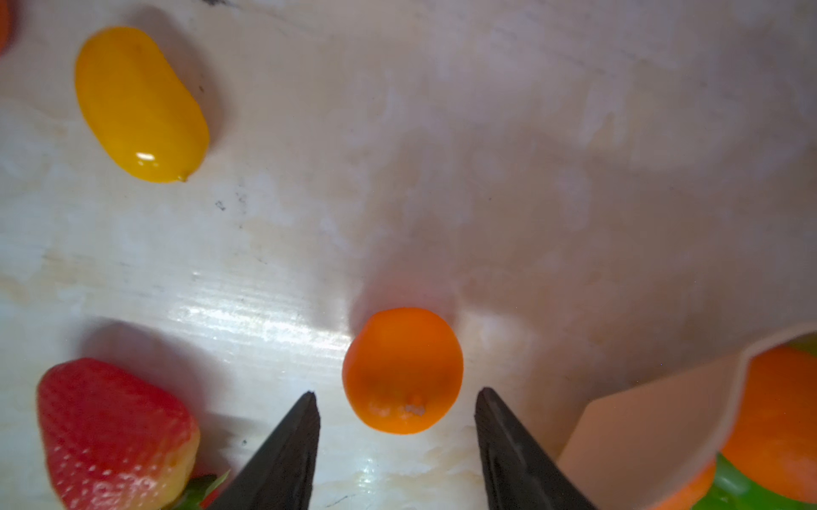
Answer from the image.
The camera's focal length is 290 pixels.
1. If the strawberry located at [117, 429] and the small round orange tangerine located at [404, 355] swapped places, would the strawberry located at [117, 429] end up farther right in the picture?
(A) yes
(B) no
A
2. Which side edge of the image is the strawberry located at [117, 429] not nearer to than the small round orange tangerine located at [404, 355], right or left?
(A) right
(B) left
A
